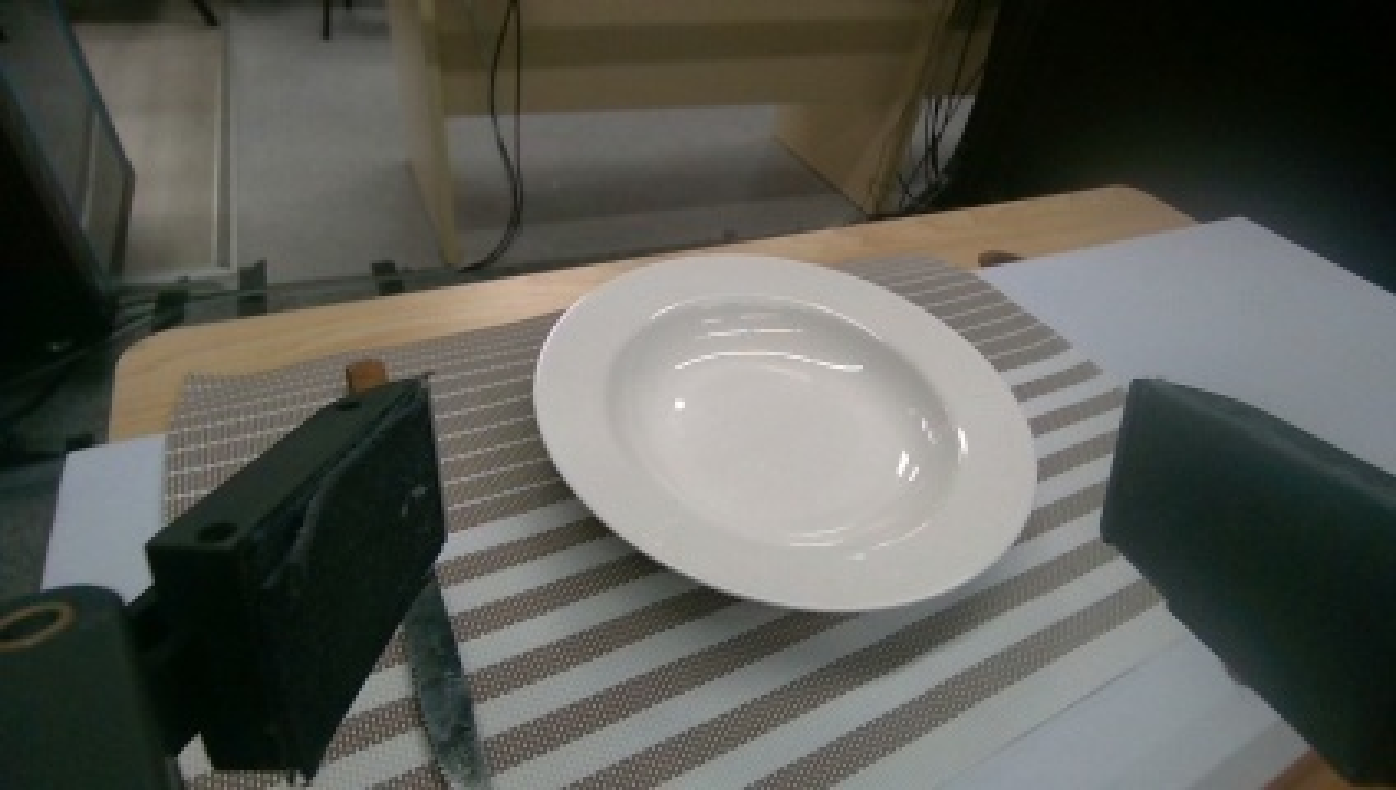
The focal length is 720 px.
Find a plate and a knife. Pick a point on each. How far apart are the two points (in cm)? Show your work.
Plate: pixel (791, 429), depth ≈ 32.7 cm
Knife: pixel (439, 689), depth ≈ 22.5 cm
Gap in the image plane ≈ 14.6 cm
Depth gap = 32.7 - 22.5 = 10.2 cm
Total distance = √(gap in the image plane² + depth gap²) = √(14.6² + 10.2²) = 17.8 cm
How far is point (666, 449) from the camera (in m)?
0.305
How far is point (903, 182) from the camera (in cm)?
196.8
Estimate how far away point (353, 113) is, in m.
2.117
